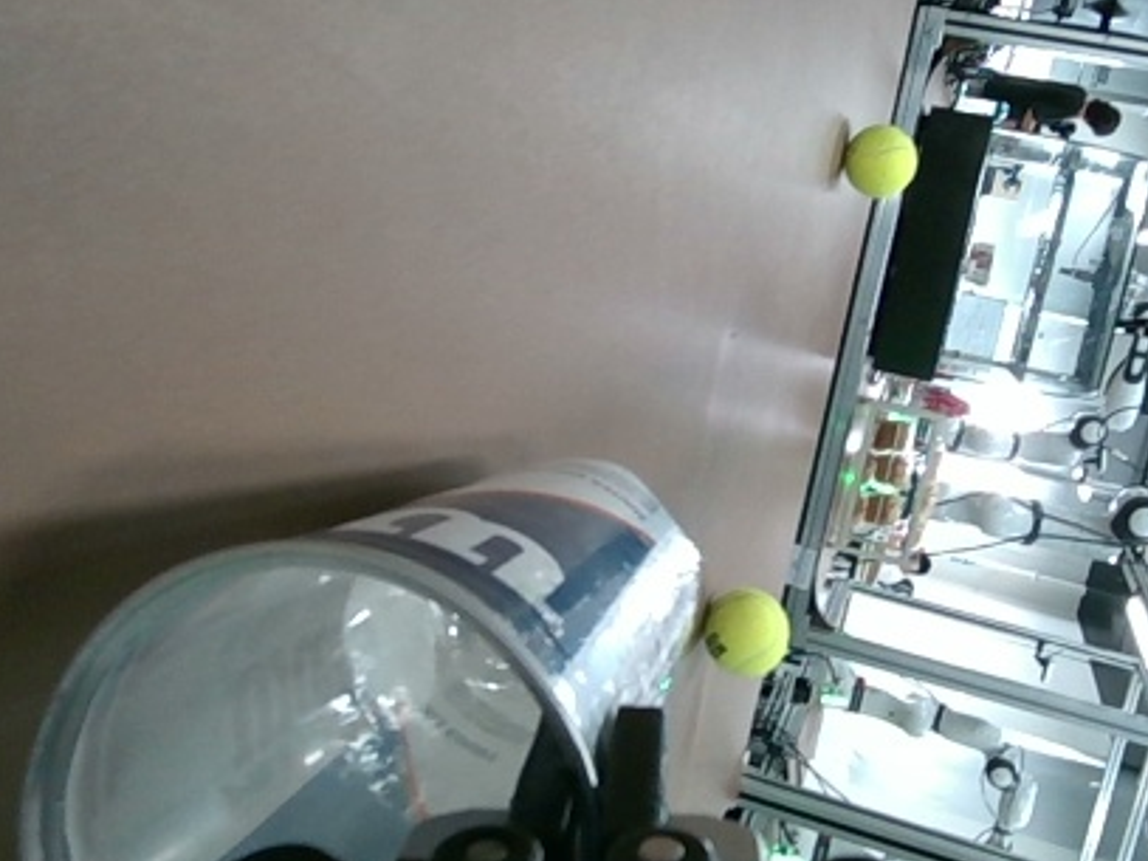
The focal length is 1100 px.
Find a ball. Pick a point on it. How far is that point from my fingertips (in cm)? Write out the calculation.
Where the fingertips would meet: at (600, 810), depth ≈ 16.4 cm
Ball: at (746, 625), depth ≈ 84.0 cm
Forward = object depth - fingertip depth = 84.0 - 16.4 = 67.6 cm
Right of the fingertips ≈ 7.0 cm
Down from the fingertips ≈ 11.3 cm
Straight-line distance = sqrt(forward^2 + right^2 + down^2) = sqrt(67.6^2 + 7.0^2 + 11.3^2) = 68.9 cm
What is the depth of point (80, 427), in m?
0.166
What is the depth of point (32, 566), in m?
0.163
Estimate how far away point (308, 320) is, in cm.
22.1
